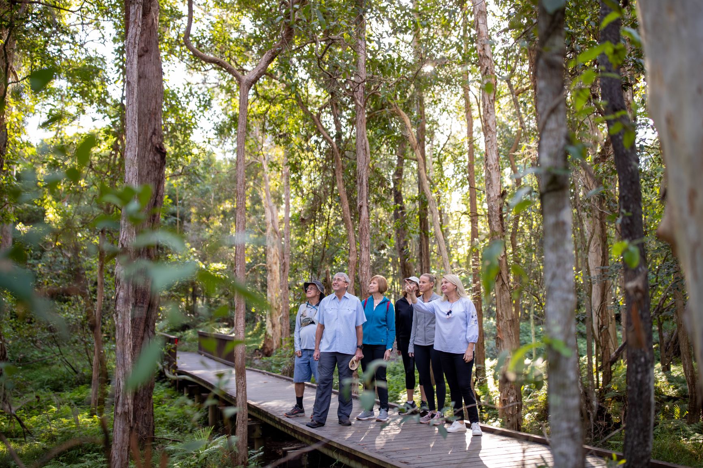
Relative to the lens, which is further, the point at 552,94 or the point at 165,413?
the point at 165,413

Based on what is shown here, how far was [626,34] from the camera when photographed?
2426 millimetres

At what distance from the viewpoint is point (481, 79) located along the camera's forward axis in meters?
9.58

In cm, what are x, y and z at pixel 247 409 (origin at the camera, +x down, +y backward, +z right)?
(301, -889, -178)

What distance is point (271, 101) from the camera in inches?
495

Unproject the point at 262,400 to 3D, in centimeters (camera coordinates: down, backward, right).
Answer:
(324, -1003, -172)

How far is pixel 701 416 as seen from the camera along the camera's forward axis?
7.94 metres

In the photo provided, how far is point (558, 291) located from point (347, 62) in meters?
8.32

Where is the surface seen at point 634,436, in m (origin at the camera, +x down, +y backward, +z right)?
(0.85, -2.18, 1.19)

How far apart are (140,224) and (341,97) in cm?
1053

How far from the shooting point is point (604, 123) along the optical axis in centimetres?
1129

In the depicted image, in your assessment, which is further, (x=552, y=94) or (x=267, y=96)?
(x=267, y=96)

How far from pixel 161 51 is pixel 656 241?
1112cm

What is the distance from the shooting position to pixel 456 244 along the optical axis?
3161cm

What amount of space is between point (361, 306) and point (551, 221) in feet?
17.9

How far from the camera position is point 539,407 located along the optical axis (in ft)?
31.9

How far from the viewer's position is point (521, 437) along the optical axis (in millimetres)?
6238

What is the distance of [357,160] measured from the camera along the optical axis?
10.4m

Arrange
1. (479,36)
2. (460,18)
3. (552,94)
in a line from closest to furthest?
(552,94)
(479,36)
(460,18)

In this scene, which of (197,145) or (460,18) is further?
(197,145)

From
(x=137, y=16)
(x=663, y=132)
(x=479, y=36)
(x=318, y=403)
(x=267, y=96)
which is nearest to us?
(x=663, y=132)

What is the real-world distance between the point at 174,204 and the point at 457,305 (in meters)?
28.8

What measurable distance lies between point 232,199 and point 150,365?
31.1m
